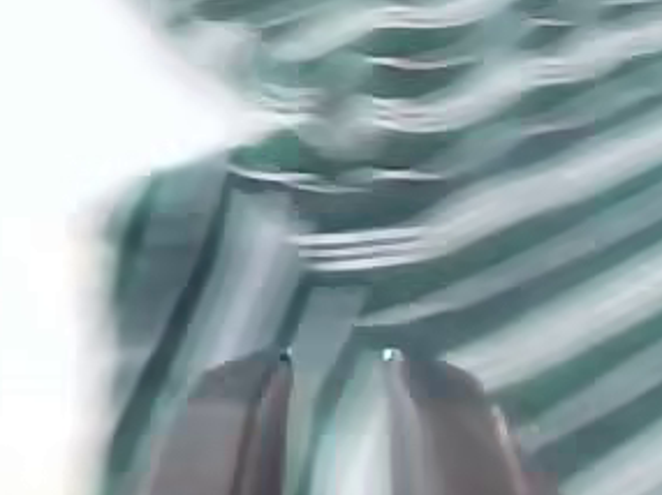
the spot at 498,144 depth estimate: 19.7 cm
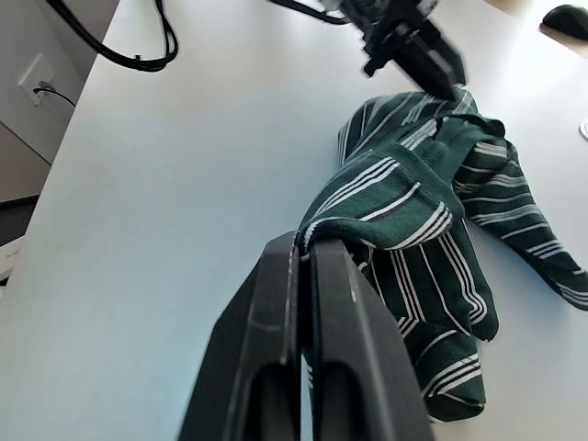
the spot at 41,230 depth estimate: 25.1 cm
